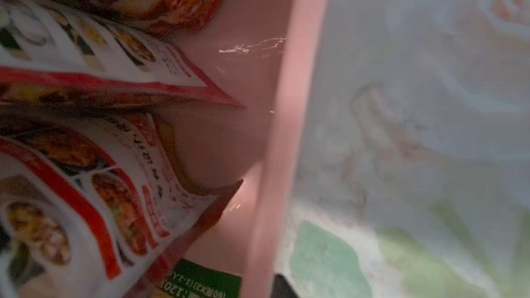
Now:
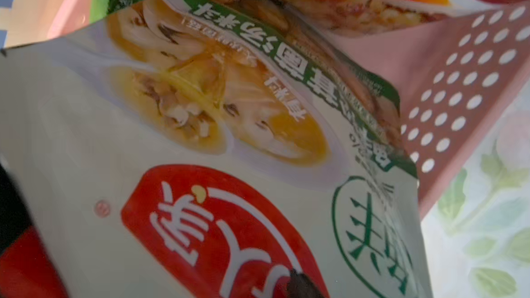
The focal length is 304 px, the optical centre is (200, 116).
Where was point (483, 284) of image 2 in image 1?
out of view
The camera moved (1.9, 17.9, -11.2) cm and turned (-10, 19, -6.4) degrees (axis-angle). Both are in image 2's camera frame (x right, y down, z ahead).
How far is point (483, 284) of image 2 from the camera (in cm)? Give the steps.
Same point in image 1: out of view, so can't triangulate
Depth by eye: about 26.6 cm
